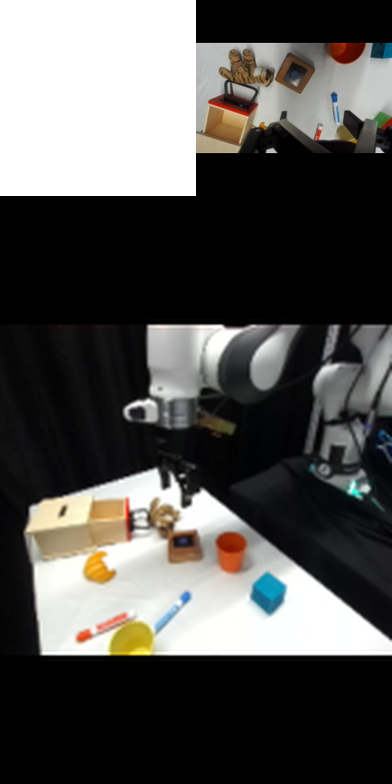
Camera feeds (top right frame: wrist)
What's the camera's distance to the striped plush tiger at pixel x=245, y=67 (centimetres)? 27.6 centimeters
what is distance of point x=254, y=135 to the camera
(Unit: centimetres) 9.4 centimeters
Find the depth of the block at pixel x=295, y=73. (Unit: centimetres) 30.5 centimeters
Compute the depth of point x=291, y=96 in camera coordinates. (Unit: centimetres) 37.3 centimeters
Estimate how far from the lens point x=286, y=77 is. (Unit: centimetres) 31.1 centimeters
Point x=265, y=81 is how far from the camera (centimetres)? 30.5 centimeters
